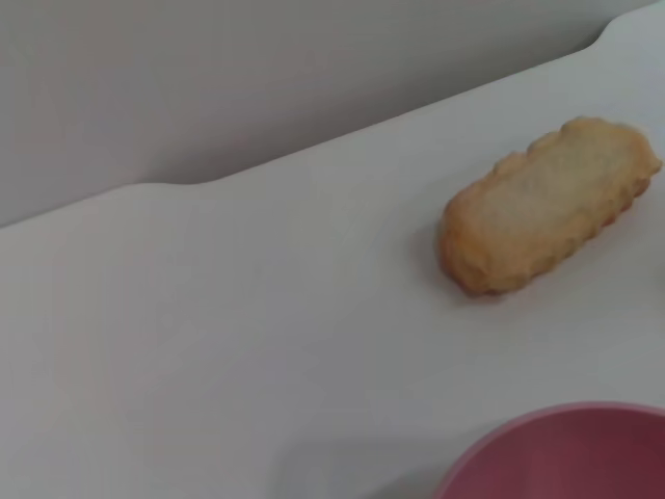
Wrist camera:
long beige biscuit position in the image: (546,203)
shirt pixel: not found
